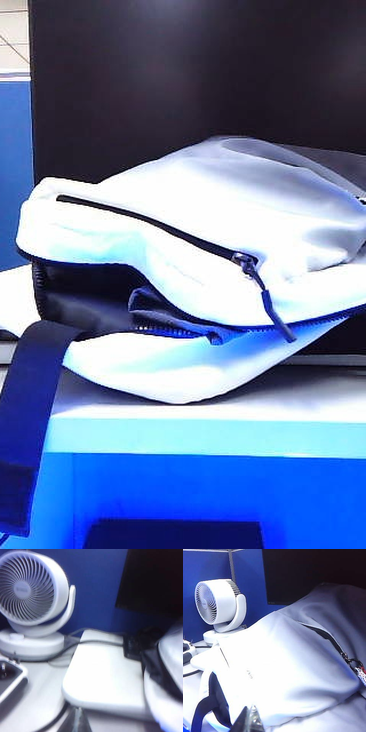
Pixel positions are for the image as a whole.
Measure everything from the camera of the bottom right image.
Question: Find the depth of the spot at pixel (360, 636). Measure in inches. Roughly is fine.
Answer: about 12 in

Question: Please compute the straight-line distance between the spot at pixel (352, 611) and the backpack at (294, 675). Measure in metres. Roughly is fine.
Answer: about 0.17 m

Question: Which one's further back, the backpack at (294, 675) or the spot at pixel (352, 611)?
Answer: the spot at pixel (352, 611)

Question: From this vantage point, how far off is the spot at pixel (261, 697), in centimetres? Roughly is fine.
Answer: about 28 cm

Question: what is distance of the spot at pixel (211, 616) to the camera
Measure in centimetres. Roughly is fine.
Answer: about 78 cm

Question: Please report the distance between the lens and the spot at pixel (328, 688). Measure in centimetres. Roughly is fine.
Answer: about 27 cm

